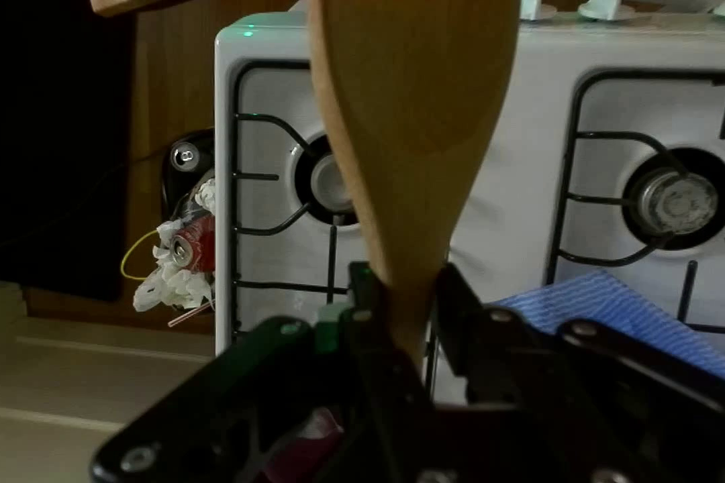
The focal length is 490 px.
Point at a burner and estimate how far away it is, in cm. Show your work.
Location: (684, 206)
Edges: (679, 148), (679, 249)
Span in the image = 249 - 148 = 101 px
True span ≈ 9.9 cm
Distance = focal length · true span / span in the image = 490 · 9.9 / 101 = 48.0 cm
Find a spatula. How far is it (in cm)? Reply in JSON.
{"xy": [415, 128], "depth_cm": 14.0}
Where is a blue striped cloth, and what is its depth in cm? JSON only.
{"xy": [594, 297], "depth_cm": 47.4}
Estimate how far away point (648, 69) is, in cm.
45.1
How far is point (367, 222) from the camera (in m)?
0.146
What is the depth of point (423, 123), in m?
0.140
